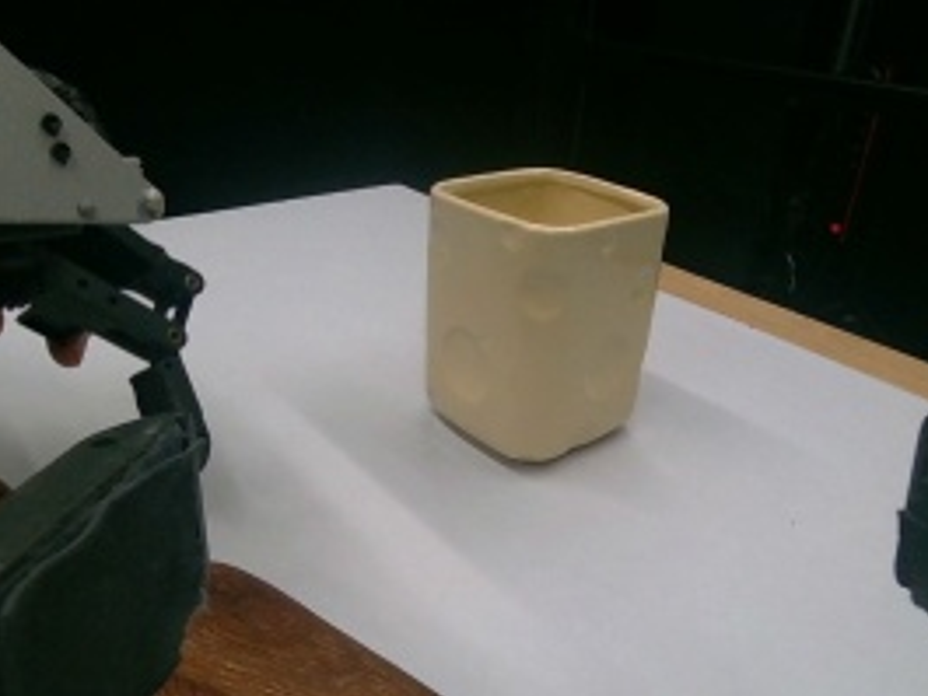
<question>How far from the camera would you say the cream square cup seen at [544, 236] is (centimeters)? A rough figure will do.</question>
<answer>about 28 centimeters</answer>
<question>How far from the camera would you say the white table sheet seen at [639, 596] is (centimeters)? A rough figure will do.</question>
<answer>about 27 centimeters</answer>
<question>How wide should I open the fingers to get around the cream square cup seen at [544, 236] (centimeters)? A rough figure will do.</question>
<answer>about 10 centimeters</answer>
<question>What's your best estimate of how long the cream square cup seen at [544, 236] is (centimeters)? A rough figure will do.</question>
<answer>about 14 centimeters</answer>
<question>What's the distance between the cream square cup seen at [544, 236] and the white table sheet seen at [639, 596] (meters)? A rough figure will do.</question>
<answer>about 0.13 meters</answer>
